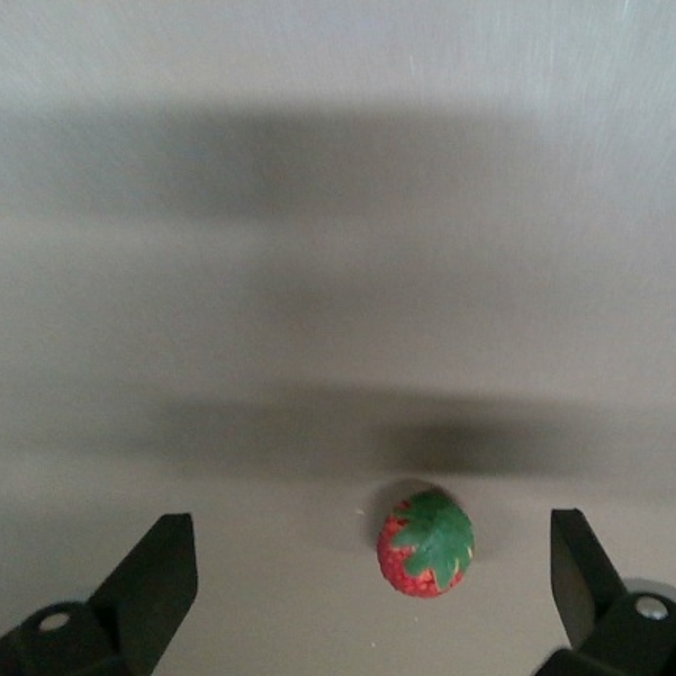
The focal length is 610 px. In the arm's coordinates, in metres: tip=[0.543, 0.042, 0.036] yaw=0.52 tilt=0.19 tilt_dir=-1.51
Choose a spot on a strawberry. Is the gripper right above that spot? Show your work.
Strawberry: at (426, 539)
Spot straight below the gripper: (390, 448)
Gap right in the picture ≈ 0.013 m
Gap up in the picture ≈ -0.020 m
Picture right, in the arm's axes = (cos(yaw), sin(yaw)) = (cos(0.52), sin(0.52)) = (0.868, 0.497)
Picture up, in the arm's axes = (-sin(yaw), cos(yaw)) = (-0.497, 0.868)
Move = gap right · picture right + gap up · picture up = 0.013 · (0.868, 0.497) + (-0.020) · (-0.497, 0.868) = (0.021, -0.011) m
Target = tip + move = (0.543, 0.042) + (0.021, -0.011) = (0.564, 0.031) m
Distance to move = √(0.021² + (-0.011)²) = 0.024 m
Lined up (within 0.02 m)? 0.024 ≥ 0.02, so no
